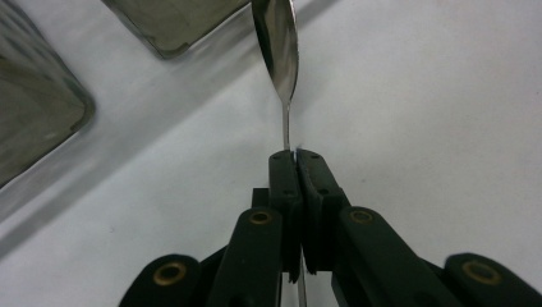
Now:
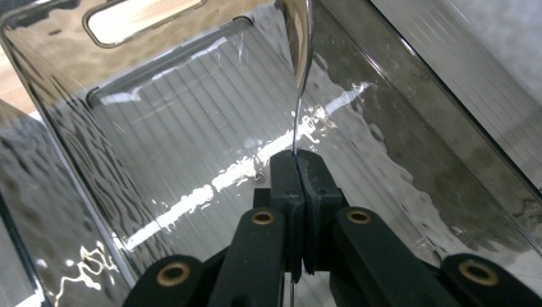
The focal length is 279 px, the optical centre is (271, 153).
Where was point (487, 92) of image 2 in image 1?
out of view
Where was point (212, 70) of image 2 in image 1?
out of view
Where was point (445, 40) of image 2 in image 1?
out of view
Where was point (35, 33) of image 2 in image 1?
out of view
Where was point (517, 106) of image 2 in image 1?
out of view
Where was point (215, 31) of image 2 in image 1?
out of view
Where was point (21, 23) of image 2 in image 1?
out of view
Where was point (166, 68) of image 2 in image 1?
out of view
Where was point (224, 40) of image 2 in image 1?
out of view
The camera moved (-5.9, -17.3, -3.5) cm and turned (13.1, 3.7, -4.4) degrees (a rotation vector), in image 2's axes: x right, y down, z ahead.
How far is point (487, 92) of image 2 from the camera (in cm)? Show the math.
In image 1: out of view, so can't triangulate
Depth ≈ 24.5 cm
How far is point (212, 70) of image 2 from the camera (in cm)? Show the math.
In image 1: out of view, so can't triangulate
Depth ≈ 22.7 cm
